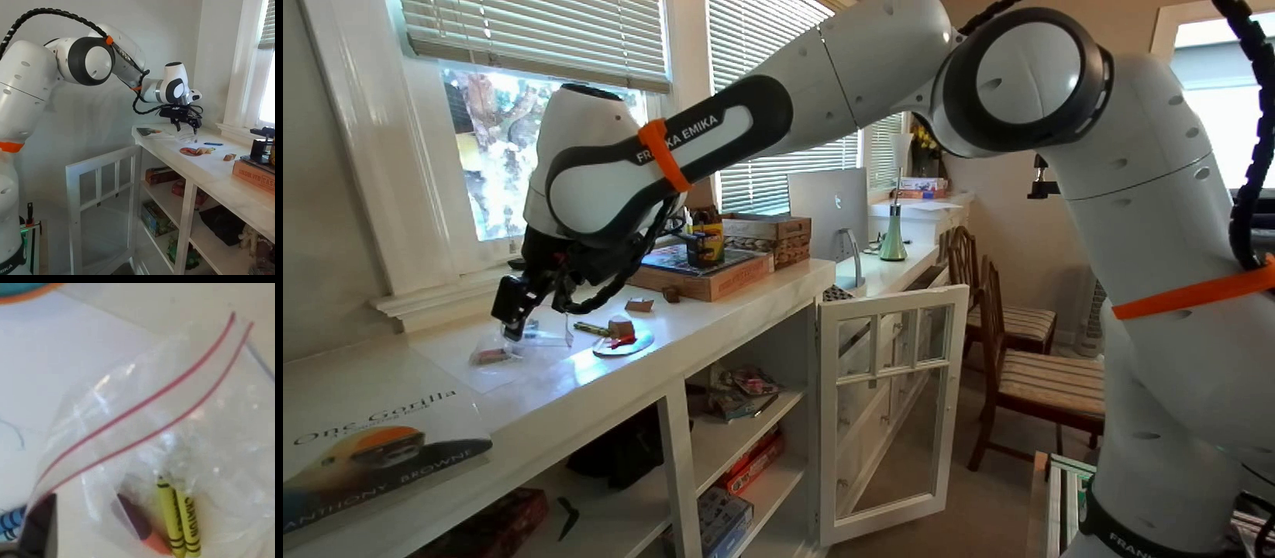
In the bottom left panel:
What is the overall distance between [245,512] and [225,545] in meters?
0.028

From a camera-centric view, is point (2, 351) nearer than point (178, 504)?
Yes

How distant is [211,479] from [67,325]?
0.100m

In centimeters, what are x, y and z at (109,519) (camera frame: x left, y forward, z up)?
(1.5, 25.7, -5.1)

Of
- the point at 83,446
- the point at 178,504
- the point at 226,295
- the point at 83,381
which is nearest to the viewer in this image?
the point at 226,295

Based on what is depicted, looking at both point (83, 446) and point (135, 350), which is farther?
point (83, 446)

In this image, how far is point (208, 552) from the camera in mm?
276

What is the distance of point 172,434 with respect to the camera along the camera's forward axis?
21.6cm

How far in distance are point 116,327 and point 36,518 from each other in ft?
0.259

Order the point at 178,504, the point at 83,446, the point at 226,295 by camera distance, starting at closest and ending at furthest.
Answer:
the point at 226,295 < the point at 83,446 < the point at 178,504

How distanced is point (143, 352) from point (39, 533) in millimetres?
87

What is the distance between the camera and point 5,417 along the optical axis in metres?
0.211

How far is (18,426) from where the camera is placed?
21.5 centimetres

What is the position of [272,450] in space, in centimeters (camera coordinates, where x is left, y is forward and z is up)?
(-5.8, 22.3, -1.3)

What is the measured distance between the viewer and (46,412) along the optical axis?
0.687ft

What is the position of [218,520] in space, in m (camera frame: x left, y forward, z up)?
(-0.040, 0.256, -0.051)

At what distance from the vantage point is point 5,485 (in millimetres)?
242

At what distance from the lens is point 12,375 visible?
0.644ft

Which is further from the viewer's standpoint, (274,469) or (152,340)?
(274,469)

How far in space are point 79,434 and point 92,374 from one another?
1.28 inches

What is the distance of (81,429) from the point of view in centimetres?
21.5

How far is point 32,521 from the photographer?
0.432 feet

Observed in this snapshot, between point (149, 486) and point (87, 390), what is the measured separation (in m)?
0.062
